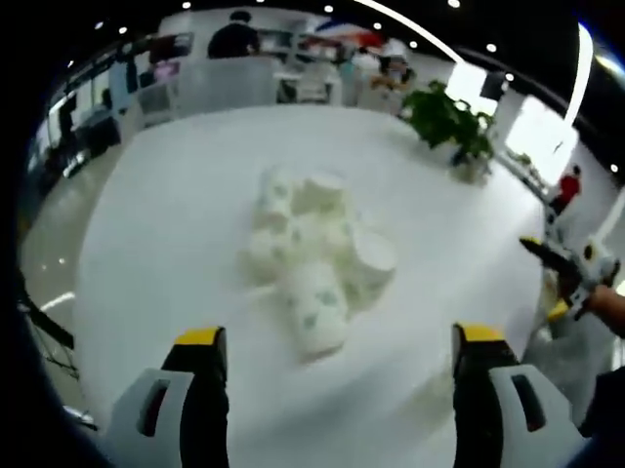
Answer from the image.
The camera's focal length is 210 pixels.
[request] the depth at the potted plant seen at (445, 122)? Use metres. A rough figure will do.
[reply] ~0.52 metres
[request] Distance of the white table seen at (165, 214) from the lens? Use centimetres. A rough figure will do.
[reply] ~27 centimetres
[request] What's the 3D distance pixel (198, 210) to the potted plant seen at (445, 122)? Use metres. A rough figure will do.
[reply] ~0.71 metres
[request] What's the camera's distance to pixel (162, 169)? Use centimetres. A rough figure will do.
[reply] ~35 centimetres
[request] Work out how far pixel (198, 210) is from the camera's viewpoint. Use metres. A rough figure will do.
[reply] ~0.29 metres
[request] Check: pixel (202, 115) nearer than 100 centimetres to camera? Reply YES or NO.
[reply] YES
